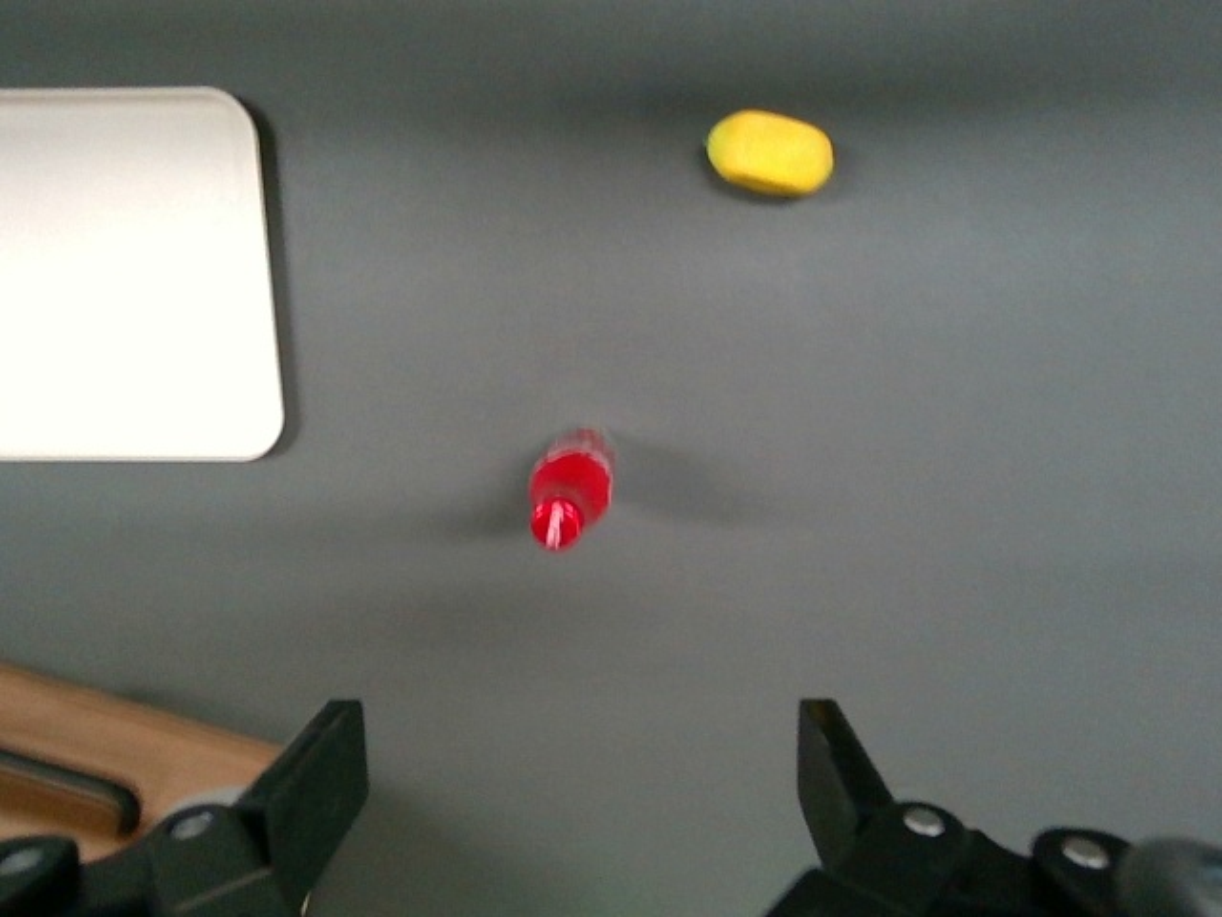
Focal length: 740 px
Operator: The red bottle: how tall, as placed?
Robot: 18.7cm
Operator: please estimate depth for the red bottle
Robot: 41.2cm
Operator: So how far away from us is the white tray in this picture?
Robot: 55.5cm
